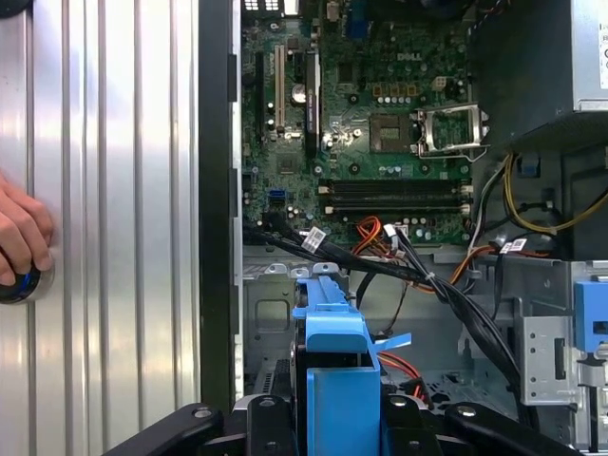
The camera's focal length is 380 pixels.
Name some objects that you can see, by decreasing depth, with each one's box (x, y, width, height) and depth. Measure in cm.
- green motherboard: [242, 15, 228, 231]; 40.0 cm
- black cable bundle: [245, 216, 294, 213]; 29.9 cm

